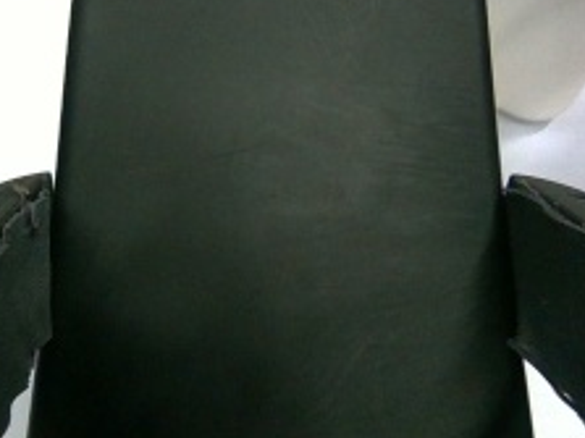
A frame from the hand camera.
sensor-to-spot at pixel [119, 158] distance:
95 mm
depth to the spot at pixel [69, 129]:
96 mm
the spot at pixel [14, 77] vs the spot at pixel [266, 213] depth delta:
217 mm
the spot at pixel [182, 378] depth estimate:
91 mm
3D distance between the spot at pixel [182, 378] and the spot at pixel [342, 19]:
67 mm
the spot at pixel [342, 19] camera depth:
101 mm
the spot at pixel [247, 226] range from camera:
95 mm
